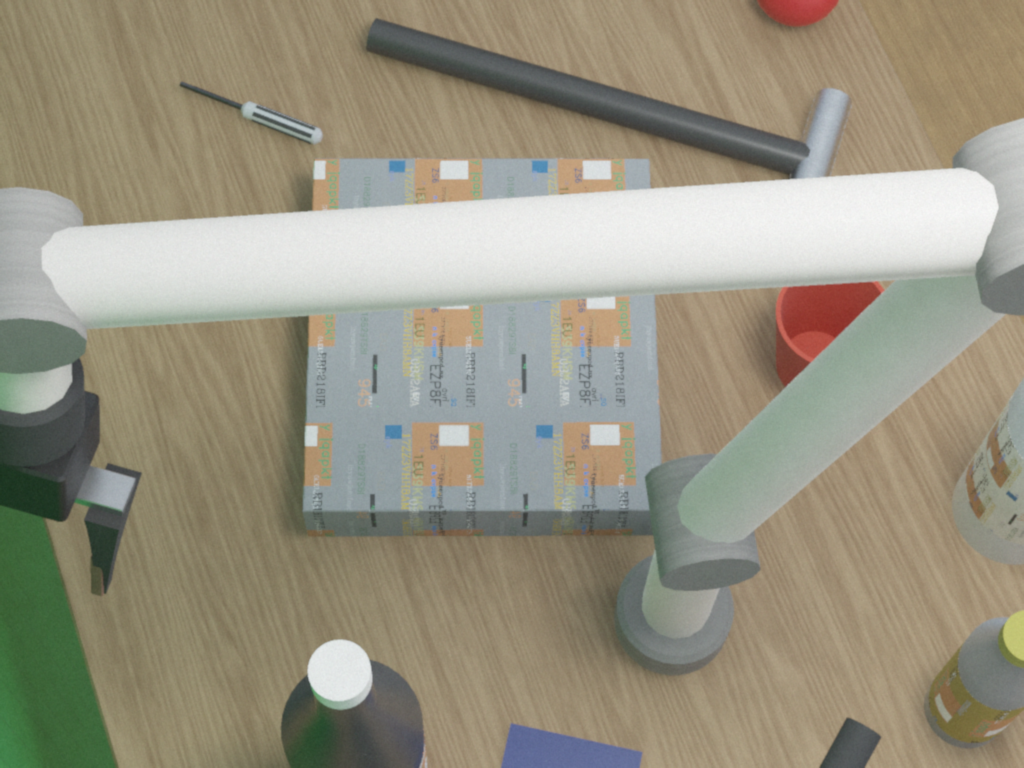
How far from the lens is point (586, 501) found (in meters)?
1.283

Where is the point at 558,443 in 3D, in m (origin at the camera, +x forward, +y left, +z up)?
(1.298, -0.030, -0.038)

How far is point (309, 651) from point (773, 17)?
1.843ft

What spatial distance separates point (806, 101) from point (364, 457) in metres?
0.427

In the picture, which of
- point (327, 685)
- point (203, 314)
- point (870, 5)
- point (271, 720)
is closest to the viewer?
point (203, 314)

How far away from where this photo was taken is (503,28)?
1.478 meters

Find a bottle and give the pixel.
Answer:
(352, 714)

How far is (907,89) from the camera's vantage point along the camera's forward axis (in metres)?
2.302

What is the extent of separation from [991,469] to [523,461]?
11.40 inches

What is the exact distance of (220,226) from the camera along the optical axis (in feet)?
2.767

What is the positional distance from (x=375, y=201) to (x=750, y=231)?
1.924 ft

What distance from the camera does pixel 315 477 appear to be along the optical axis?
1.286 metres

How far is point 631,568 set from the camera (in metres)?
1.319

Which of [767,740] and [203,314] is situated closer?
[203,314]

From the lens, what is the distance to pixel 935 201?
0.804 meters

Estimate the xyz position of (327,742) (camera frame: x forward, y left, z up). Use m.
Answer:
(1.042, 0.094, -0.183)

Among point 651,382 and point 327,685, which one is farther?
point 651,382

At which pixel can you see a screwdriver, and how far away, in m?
(267, 117), 1.431 m

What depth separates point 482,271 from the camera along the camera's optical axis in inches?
32.48
